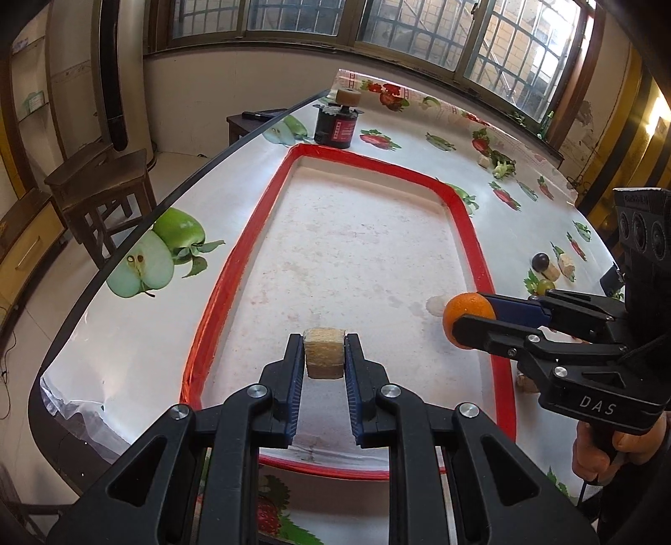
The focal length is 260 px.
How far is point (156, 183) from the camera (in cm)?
139.8
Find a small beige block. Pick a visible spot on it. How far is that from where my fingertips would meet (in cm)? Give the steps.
Where the fingertips would meet: pixel (322, 342), depth ≈ 13.1 cm
Small beige block: pixel (325, 343), depth ≈ 10.9 cm
Ahead = object depth − fingertip depth = 10.9 − 13.1 = -2.2 cm
Right of the fingertips ≈ 0.1 cm
Down from the fingertips ≈ -0.5 cm
Distance = √(ahead² + right² + down²) = √((-2.2)² + 0.1² + (-0.5)²) = 2.3 cm
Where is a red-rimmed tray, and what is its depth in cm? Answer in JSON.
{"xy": [217, 318], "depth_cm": 14.3}
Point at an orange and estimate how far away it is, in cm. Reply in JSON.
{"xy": [464, 303], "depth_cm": 13.8}
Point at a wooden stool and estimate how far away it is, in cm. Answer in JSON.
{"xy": [110, 182], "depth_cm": 65.1}
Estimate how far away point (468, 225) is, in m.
0.245
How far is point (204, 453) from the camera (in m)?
0.064
